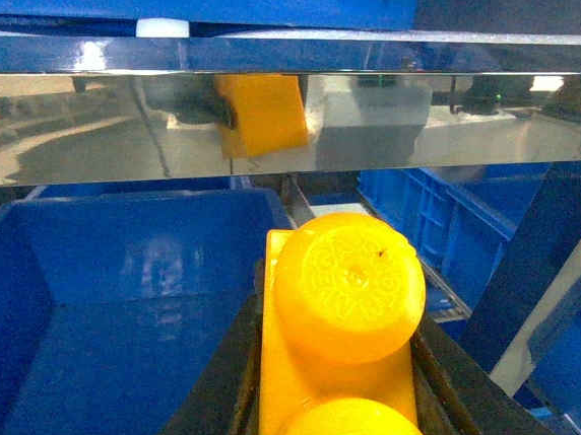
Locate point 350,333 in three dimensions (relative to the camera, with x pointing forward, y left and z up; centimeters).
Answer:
(6.7, -1.0, -1.9)

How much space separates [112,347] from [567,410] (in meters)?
0.559

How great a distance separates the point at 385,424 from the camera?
62mm

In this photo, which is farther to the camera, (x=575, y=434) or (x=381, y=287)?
(x=575, y=434)

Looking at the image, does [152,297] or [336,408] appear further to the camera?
[152,297]

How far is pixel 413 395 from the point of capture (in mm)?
74

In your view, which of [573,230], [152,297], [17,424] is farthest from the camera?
[152,297]

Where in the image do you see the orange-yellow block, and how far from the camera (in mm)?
(341,321), 67 mm

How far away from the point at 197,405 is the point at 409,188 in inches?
29.86

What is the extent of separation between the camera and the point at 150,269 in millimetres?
601

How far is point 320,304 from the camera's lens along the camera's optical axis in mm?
69

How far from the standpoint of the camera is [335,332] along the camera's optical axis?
67 millimetres

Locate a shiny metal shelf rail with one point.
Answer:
(382,130)

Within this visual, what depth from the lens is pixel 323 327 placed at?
0.222 ft

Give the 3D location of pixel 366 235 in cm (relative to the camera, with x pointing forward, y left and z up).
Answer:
(7.6, -1.4, -0.3)

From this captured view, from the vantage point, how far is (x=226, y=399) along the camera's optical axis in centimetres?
6.6

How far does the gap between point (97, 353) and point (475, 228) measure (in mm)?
540

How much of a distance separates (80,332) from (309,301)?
587 mm

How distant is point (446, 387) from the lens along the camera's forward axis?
0.238ft

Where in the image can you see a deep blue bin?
(106,300)
